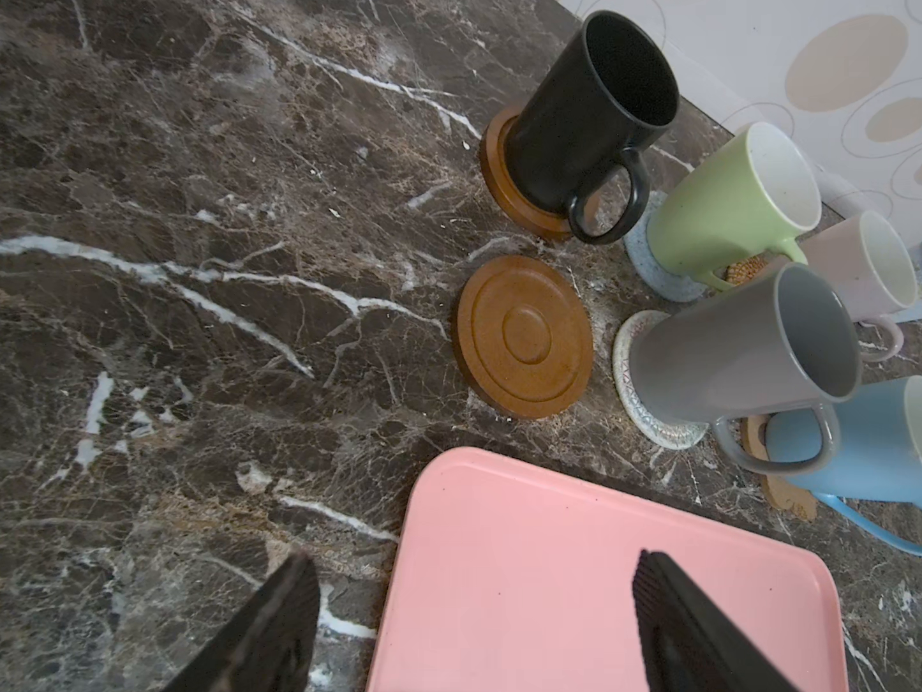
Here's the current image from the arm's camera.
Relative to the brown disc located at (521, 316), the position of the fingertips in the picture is lower.
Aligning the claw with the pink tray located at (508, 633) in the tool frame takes 2 cm to the right and 16 cm down.
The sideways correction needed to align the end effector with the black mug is 7 cm to the right.
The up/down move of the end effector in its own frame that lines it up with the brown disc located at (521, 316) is 4 cm down.
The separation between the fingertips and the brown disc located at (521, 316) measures 22 cm.
